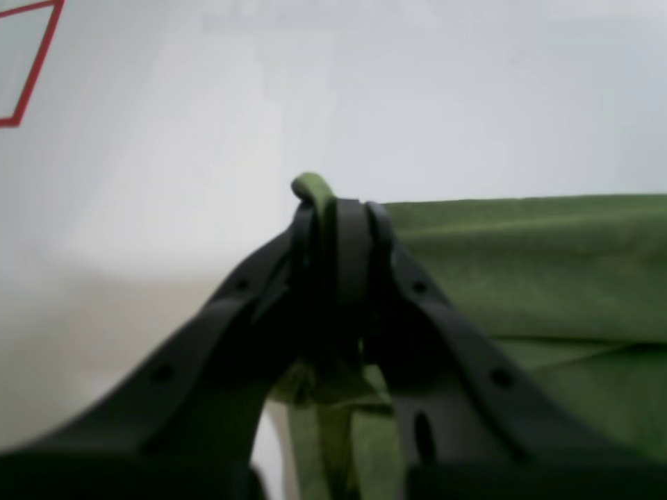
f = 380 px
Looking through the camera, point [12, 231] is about 27.3 centimetres away.
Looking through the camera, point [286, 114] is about 27.0 centimetres away.
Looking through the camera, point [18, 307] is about 25.1 centimetres away.
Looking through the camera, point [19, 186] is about 28.7 centimetres away.
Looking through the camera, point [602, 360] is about 16.9 centimetres away.
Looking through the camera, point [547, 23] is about 25.8 centimetres away.
